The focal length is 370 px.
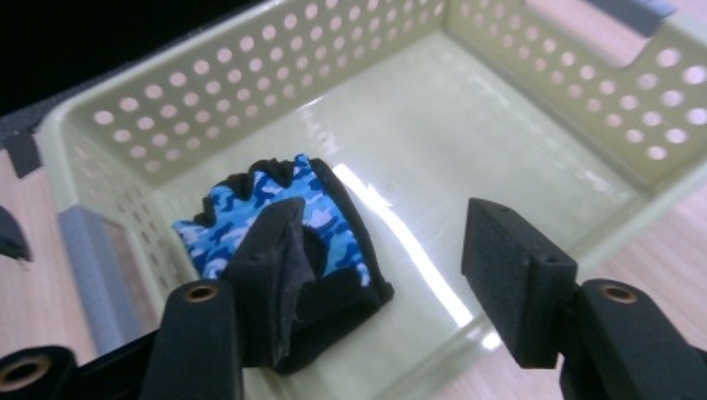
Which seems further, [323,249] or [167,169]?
[167,169]

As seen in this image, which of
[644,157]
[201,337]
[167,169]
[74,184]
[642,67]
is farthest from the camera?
[167,169]

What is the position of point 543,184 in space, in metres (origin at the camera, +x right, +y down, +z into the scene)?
(0.120, -0.010, 0.236)

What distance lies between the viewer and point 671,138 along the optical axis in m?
0.206

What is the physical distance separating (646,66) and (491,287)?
0.625 ft

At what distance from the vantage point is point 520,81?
271 millimetres

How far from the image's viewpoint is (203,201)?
228 mm

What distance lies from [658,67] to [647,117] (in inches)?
1.13

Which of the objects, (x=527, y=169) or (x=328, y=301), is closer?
(x=328, y=301)

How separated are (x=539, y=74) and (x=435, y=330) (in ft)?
0.609

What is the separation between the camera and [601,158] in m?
0.240

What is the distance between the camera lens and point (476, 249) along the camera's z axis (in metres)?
0.096

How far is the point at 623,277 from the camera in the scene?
208 mm

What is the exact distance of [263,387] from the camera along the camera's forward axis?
7.77 inches

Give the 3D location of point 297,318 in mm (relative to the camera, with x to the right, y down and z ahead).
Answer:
(-27, 57, 178)

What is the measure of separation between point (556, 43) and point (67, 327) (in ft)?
1.144

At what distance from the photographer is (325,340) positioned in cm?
18.4

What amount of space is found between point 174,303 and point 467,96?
25.3 cm

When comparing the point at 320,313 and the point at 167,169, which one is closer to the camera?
the point at 320,313

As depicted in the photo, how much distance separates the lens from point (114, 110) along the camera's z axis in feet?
0.677

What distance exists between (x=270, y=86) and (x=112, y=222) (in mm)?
132

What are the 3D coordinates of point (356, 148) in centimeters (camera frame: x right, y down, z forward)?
(0.2, -3.6, 26.0)

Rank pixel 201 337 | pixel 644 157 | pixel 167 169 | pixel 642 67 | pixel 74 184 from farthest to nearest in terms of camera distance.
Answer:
1. pixel 167 169
2. pixel 644 157
3. pixel 642 67
4. pixel 74 184
5. pixel 201 337
